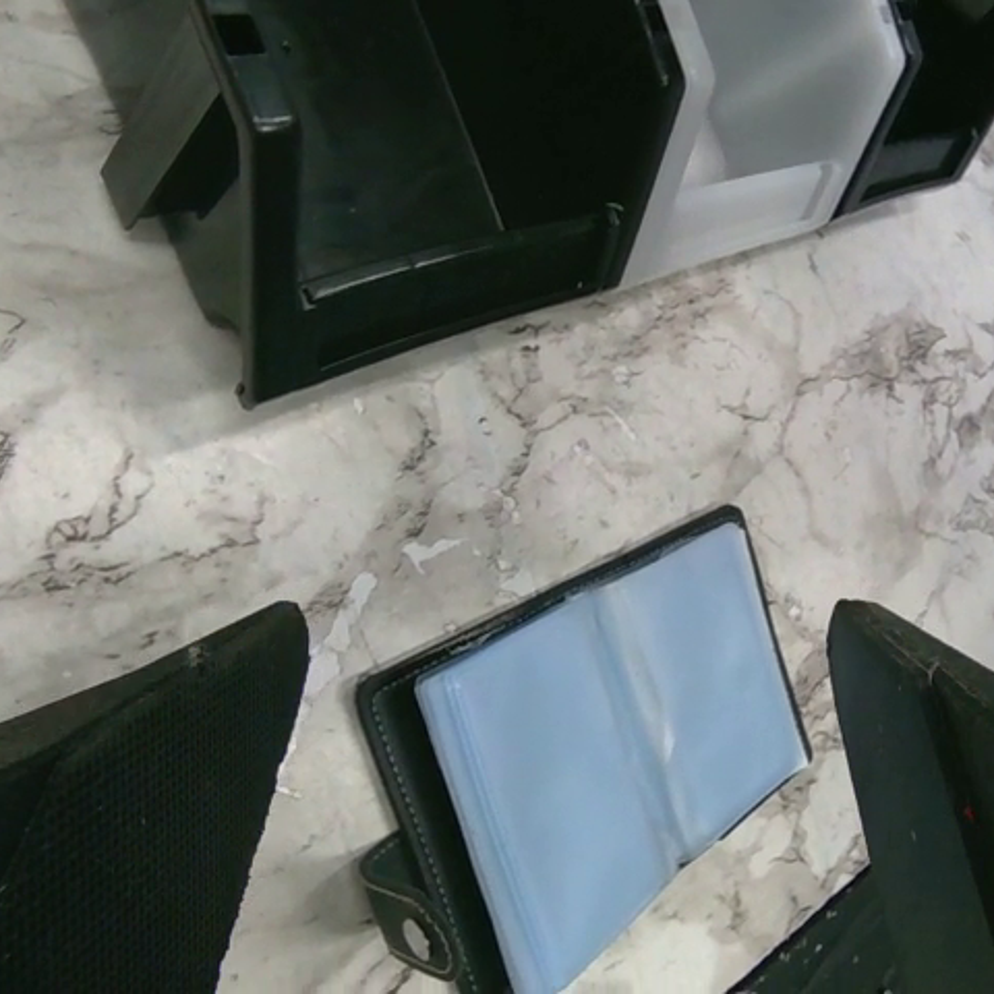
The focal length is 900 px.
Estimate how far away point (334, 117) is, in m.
0.249
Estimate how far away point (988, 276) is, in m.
0.504
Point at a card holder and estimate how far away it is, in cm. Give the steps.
Pixel: (636, 694)
Edges: (506, 609), (646, 902)
Apparent size = sqrt((646 - 506)^2 + (902 - 609)^2) = 325 px
Real size ≈ 10.0 cm
Depth = focal length * real size / apparent size = 900 * 10.0 / 325 = 27.7 cm
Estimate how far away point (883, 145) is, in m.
0.360
